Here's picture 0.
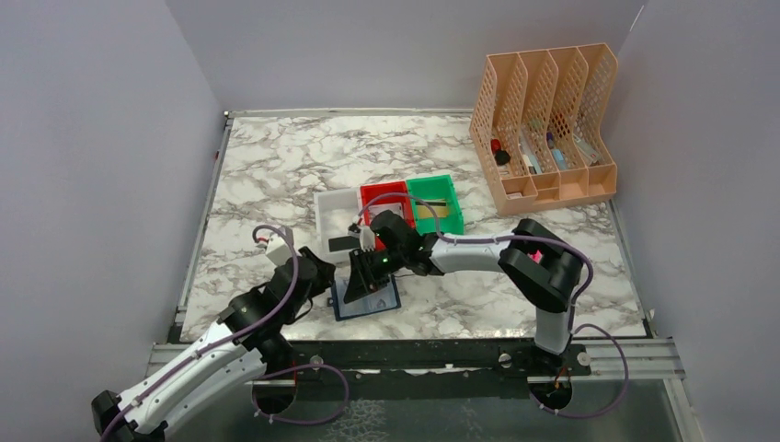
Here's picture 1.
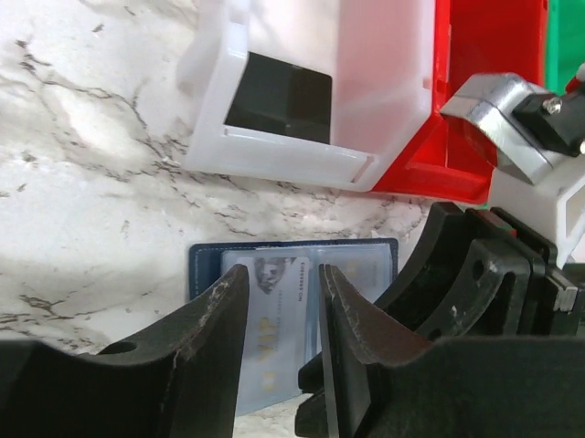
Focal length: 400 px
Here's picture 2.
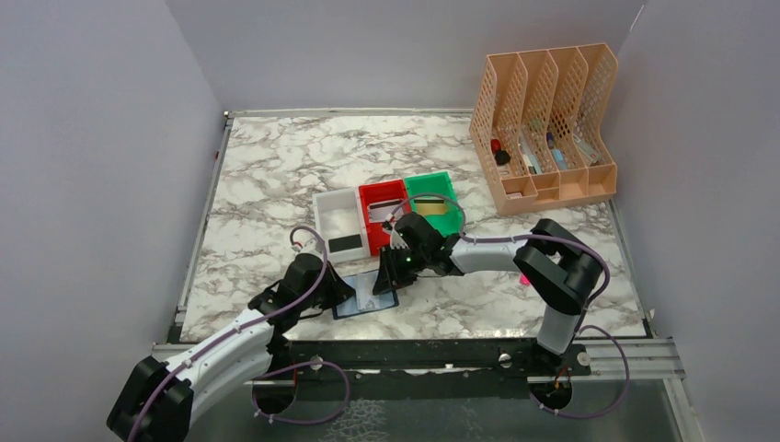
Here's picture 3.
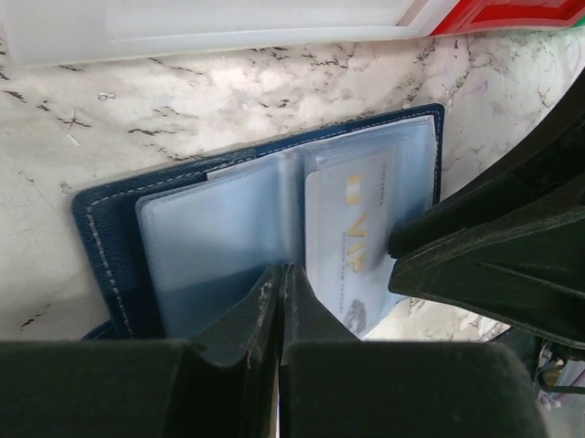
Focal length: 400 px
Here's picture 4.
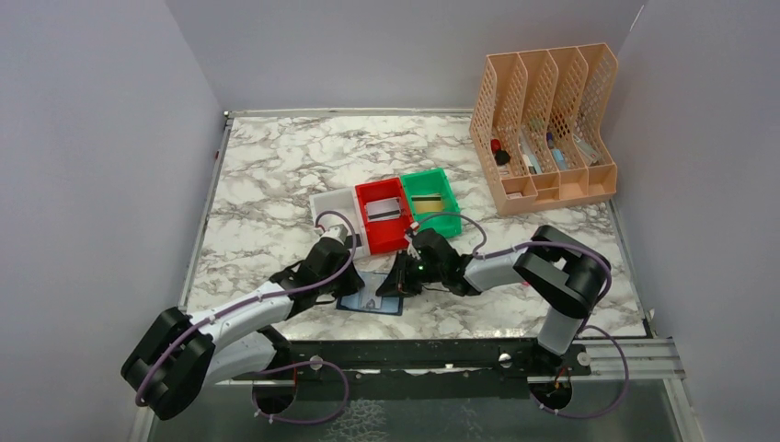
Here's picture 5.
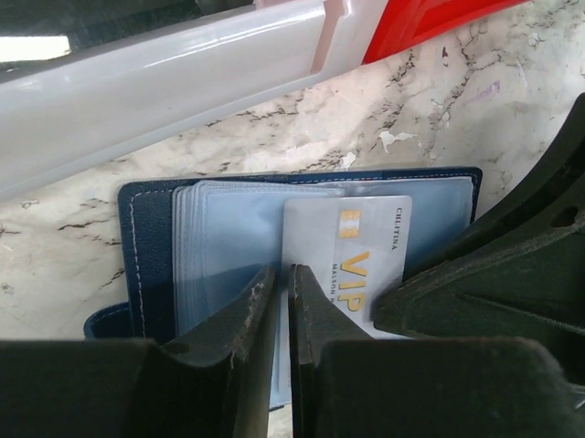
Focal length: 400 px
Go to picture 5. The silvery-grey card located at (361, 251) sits 6.3 inches from the camera.
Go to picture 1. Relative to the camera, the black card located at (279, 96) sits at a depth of 10.1 inches.
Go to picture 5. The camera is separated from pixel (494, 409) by 1.2 inches.
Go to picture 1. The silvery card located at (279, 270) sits 9.7 inches from the camera.
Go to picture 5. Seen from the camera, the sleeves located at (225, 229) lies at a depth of 5.5 inches.
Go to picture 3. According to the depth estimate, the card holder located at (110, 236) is 4.6 inches from the camera.
